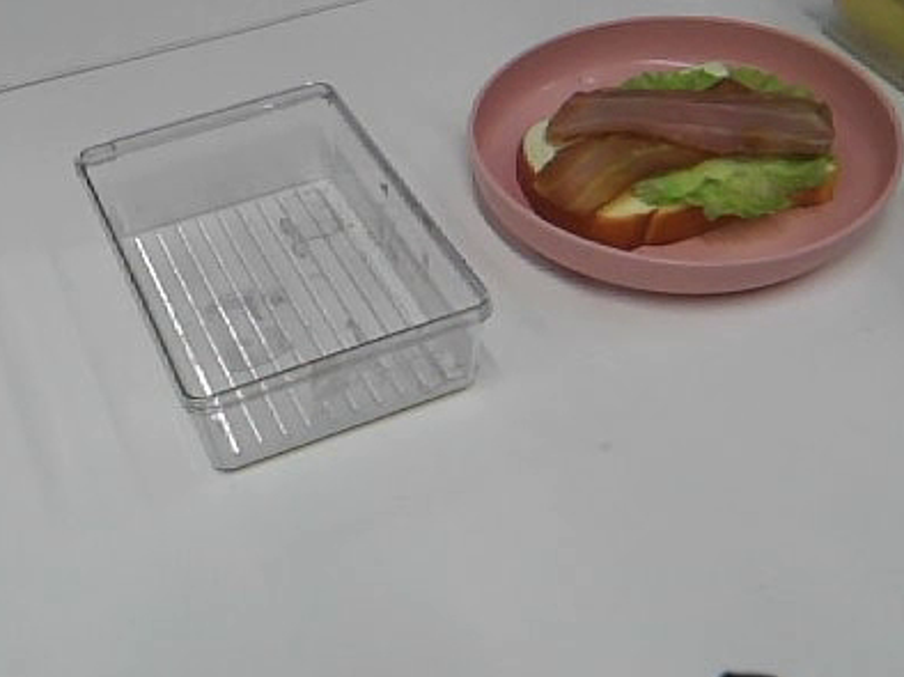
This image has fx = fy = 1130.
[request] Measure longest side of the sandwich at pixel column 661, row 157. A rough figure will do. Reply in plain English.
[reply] The longest side of the sandwich at pixel column 661, row 157 is approximately 15 cm.
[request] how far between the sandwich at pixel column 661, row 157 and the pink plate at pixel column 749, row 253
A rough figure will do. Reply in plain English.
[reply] The Euclidean distance from the sandwich at pixel column 661, row 157 to the pink plate at pixel column 749, row 253 measures 6 cm.
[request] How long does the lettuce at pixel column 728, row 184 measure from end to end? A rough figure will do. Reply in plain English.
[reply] Measured along its longest side, the lettuce at pixel column 728, row 184 is about 9 cm.
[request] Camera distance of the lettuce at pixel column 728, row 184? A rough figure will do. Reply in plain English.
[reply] In this image, the depth of the lettuce at pixel column 728, row 184 is roughly 54 cm.
